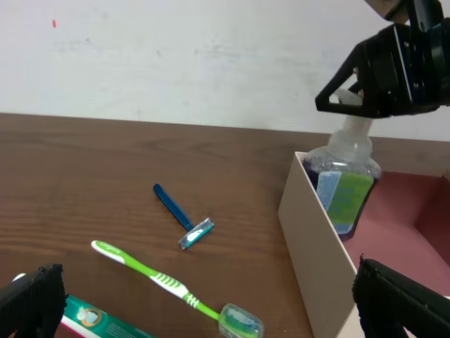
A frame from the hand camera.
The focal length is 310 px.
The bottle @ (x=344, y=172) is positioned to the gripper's right.
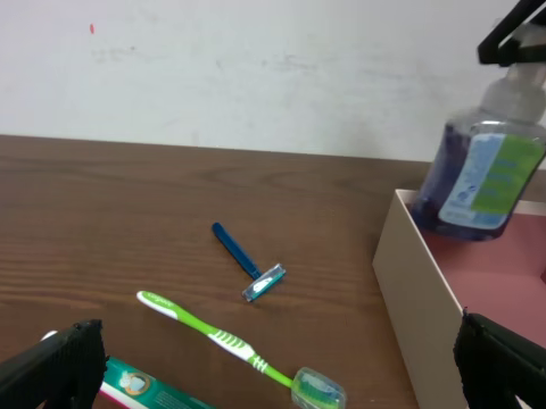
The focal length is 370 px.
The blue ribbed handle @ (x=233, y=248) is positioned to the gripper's left.
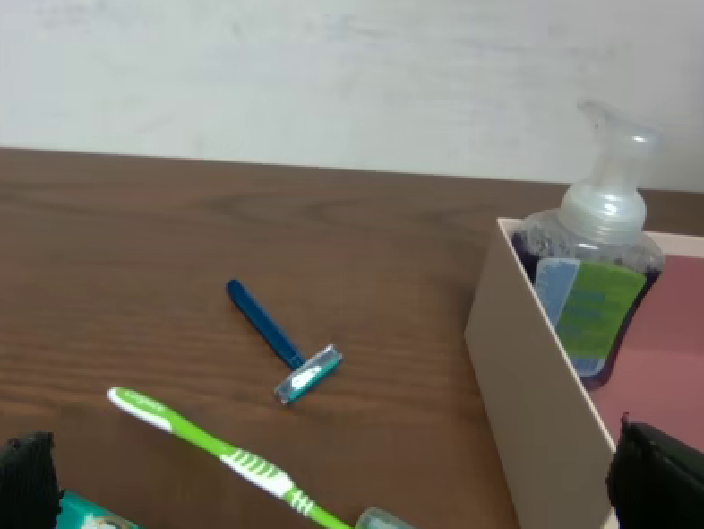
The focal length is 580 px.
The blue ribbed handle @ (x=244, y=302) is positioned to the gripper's left.
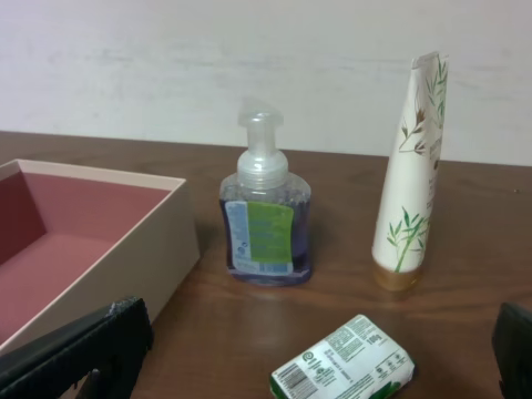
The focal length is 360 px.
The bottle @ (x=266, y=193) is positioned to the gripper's left.
